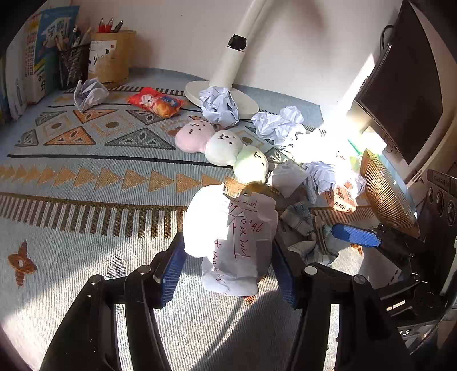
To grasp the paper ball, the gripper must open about 0.051m.
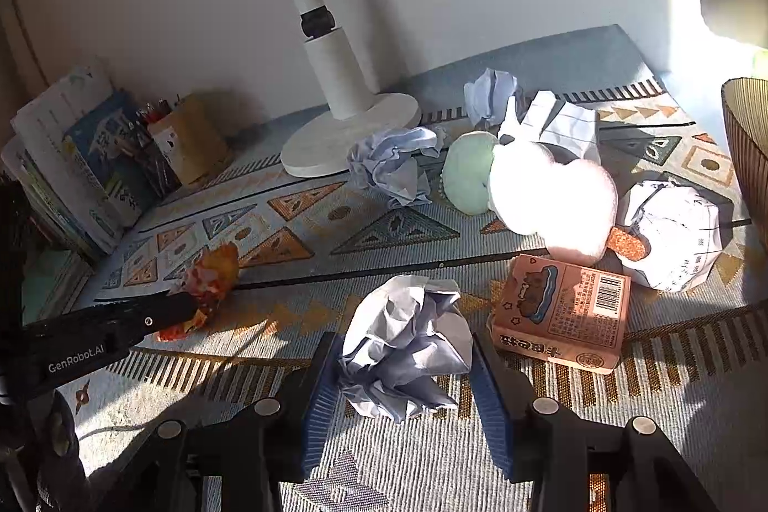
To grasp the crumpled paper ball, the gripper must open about 0.042m.
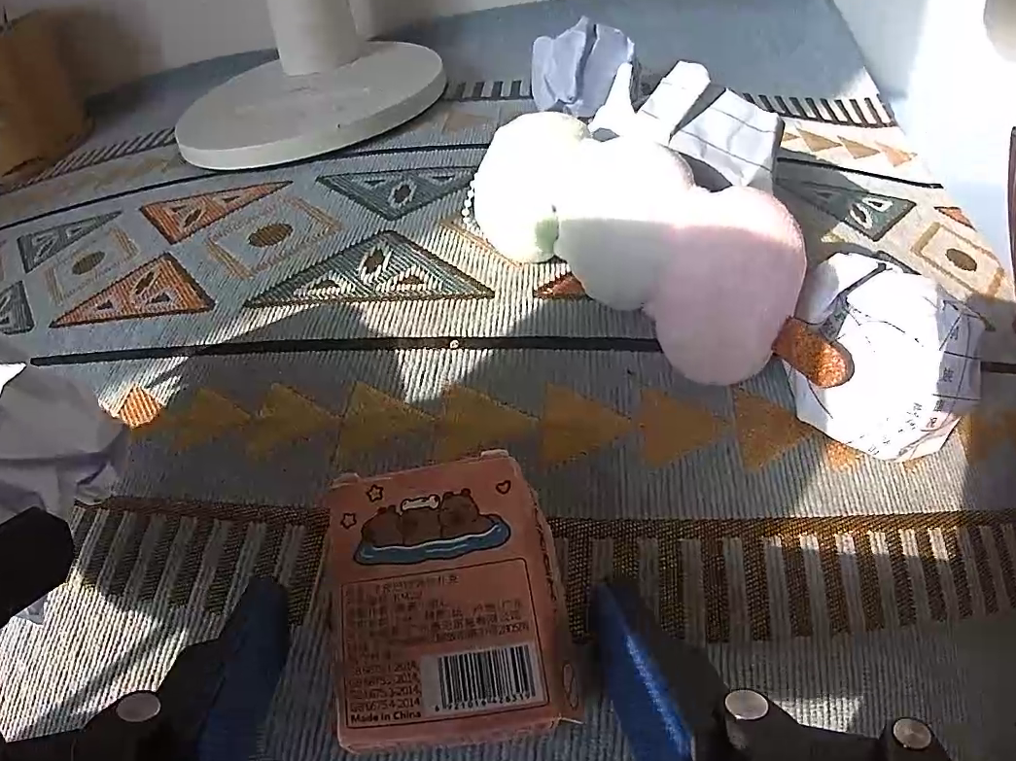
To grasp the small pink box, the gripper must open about 0.044m.
